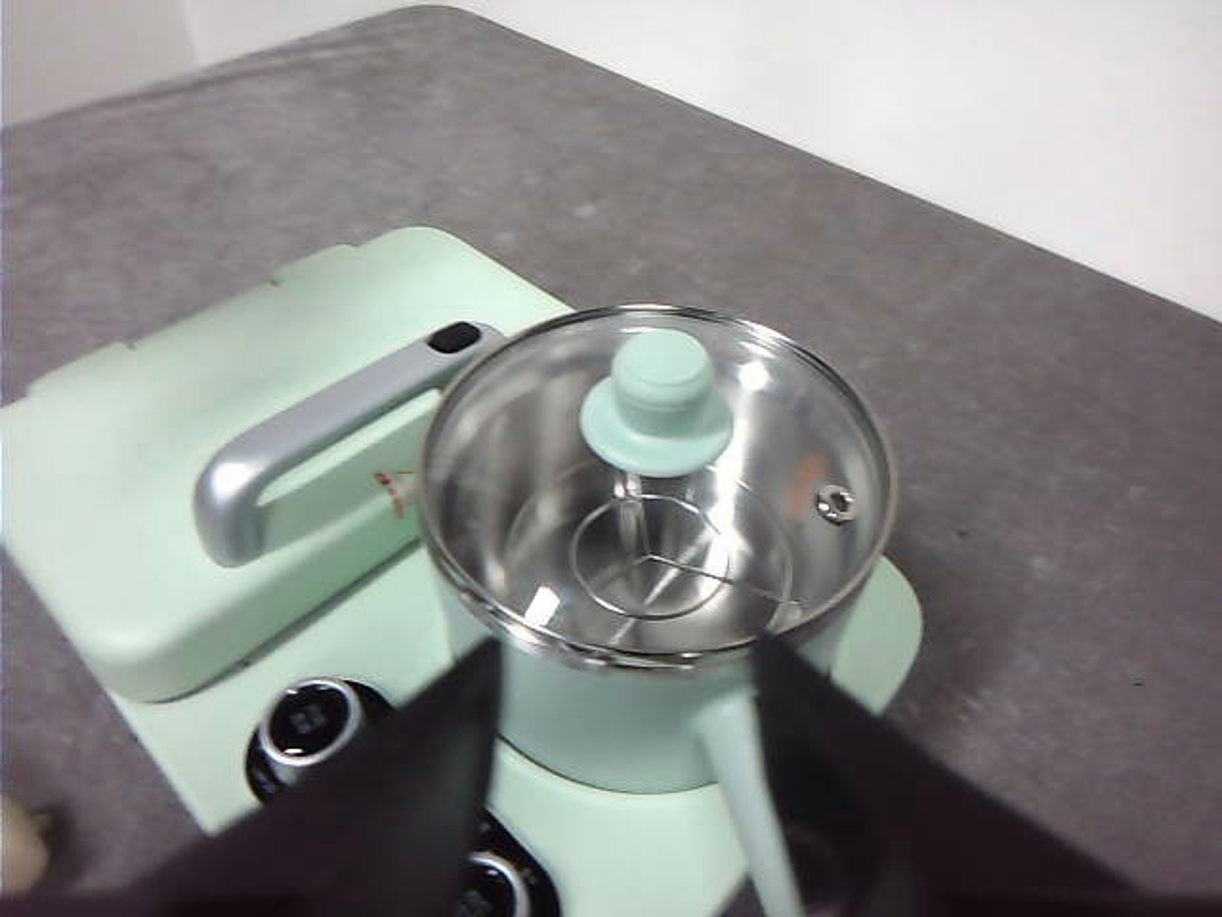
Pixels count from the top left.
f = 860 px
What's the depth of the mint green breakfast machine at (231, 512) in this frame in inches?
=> 12.0 inches
